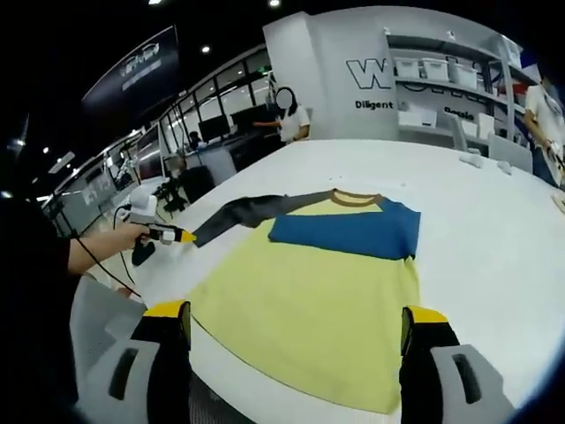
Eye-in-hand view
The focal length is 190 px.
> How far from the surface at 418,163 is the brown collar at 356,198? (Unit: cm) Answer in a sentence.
The real-world distance between the brown collar at 356,198 and the surface at 418,163 is approximately 38 centimeters.
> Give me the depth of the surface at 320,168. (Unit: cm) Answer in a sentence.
From where the picture was taken, the surface at 320,168 is about 67 centimeters away.
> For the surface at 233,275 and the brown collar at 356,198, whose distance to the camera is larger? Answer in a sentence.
In terms of distance to the camera, between the surface at 233,275 and the brown collar at 356,198 the larger belongs to the brown collar at 356,198.
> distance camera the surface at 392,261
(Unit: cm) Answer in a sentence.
The surface at 392,261 is at a depth of 27 centimeters.
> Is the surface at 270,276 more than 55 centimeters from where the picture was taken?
Nope.
